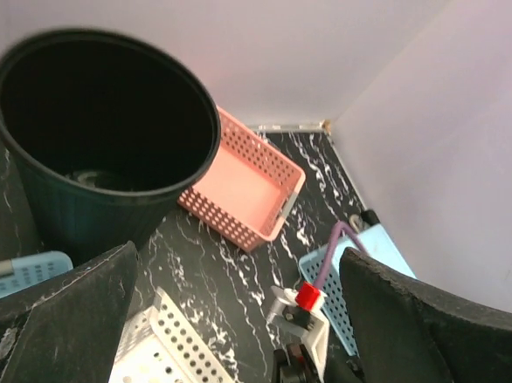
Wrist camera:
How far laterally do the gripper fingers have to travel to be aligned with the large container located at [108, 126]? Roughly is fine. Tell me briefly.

About 20 cm left.

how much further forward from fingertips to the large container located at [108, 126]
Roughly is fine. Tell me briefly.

35 cm ahead.

